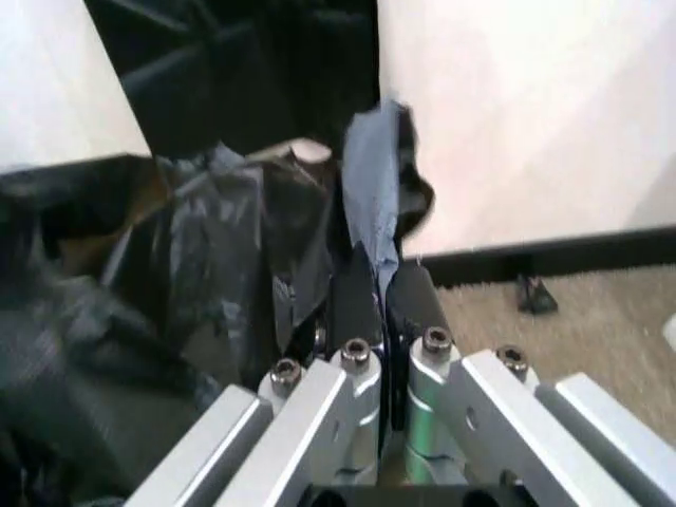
Question: depth of the surface at (661, 380)
In metres, please. Return JSON.
Answer: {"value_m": 0.401}

Question: What's the range from the camera to the surface at (489, 136)? In metres, please. Return JSON.
Answer: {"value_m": 0.432}

Question: Depth-wise, the surface at (636, 397) or the surface at (507, 218): which comes first? Return JSON.
Answer: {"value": "surface at (636, 397)"}

Question: what depth is the surface at (47, 90) at
In metres, please. Return JSON.
Answer: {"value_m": 0.437}

